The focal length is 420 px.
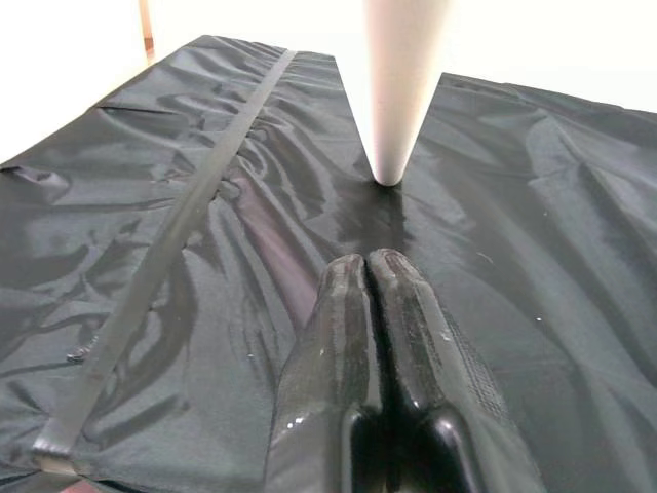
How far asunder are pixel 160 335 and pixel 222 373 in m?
0.030

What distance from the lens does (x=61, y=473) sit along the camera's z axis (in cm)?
13.4

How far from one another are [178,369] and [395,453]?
0.380 ft

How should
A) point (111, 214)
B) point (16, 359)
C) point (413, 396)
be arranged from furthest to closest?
1. point (111, 214)
2. point (16, 359)
3. point (413, 396)

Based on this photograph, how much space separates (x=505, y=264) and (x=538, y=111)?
0.755 ft

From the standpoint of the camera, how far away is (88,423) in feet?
0.457

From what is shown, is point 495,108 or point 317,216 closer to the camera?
point 317,216

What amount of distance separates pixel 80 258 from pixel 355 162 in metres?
0.161

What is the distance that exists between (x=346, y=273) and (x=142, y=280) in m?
0.133

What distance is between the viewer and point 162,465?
13.4 cm

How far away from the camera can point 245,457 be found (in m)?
0.137

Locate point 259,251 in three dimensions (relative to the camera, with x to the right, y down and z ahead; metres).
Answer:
(-0.035, 0.002, 0.200)

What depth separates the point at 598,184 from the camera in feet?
0.898

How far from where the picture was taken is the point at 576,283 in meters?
0.194

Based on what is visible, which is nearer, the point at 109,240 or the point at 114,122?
the point at 109,240

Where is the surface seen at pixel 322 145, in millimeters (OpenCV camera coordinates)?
(-6, -67, 279)

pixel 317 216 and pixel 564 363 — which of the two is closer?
pixel 564 363

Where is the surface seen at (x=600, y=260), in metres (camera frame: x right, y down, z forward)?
(0.134, 0.007, 0.209)

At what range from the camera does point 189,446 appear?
5.41 inches

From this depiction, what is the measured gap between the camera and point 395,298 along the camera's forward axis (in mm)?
70

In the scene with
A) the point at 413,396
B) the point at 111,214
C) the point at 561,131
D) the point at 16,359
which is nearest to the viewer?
the point at 413,396

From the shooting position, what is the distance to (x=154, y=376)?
15.2 cm

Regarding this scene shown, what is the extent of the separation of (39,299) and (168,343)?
5.9cm
